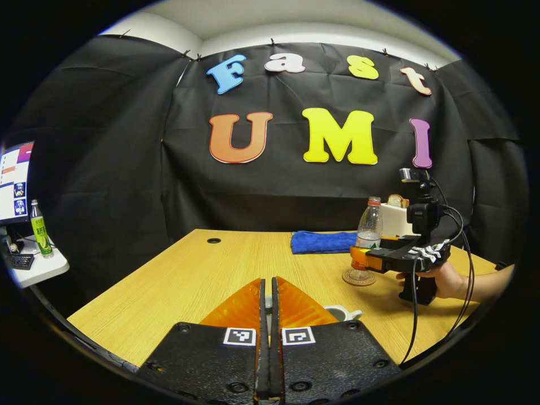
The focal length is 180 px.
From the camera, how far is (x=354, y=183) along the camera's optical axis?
0.721 meters

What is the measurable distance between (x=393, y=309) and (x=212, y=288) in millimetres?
383

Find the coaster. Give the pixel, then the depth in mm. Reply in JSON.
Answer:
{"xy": [359, 283], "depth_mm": 341}

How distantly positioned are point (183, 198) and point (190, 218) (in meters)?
0.119

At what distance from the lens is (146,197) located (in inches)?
27.99

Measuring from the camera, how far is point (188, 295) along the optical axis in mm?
296

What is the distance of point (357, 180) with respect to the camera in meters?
0.718

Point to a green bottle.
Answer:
(40, 230)

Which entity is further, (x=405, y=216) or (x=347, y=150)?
(x=347, y=150)

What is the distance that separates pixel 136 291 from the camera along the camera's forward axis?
26.0 cm

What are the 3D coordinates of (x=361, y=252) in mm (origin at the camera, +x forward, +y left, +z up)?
(307, -179, -110)

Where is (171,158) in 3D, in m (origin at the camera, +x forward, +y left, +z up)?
(0.806, 0.507, 0.261)

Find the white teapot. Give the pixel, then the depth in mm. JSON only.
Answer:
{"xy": [343, 312], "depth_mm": 188}

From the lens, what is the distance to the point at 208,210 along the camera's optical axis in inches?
32.19

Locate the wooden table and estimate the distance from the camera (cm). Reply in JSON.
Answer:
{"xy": [181, 281], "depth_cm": 34.2}

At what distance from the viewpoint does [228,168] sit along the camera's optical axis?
2.563ft

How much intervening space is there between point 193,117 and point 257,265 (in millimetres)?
868

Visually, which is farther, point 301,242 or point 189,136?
point 189,136

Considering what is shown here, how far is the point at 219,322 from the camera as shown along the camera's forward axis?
0.260 ft

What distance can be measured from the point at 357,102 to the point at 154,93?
1074 mm

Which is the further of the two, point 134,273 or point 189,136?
point 189,136
